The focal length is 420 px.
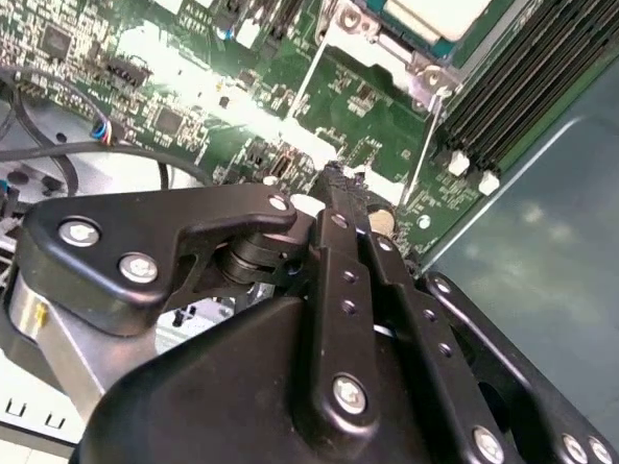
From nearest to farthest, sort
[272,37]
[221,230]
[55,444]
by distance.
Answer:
[221,230]
[272,37]
[55,444]

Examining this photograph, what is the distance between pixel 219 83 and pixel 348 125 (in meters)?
0.065

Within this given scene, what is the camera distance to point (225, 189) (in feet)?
0.358

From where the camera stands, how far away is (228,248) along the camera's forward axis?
0.113 meters

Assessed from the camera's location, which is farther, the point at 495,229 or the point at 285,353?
the point at 495,229

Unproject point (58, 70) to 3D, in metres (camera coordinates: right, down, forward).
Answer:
(-0.118, -0.076, 0.190)

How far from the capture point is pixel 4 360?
0.181 m

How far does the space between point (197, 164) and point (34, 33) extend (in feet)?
0.300

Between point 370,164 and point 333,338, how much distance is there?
0.157 m

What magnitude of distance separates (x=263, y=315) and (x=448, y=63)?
157 mm

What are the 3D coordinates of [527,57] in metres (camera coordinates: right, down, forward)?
(0.099, -0.079, 0.186)

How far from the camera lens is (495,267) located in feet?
0.661

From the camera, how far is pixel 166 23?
17.9cm

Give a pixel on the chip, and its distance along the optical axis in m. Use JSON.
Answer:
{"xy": [447, 2], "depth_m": 0.169}

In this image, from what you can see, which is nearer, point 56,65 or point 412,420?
point 412,420

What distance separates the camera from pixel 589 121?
19.0 cm

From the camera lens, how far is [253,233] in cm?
10.8

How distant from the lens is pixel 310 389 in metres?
0.062
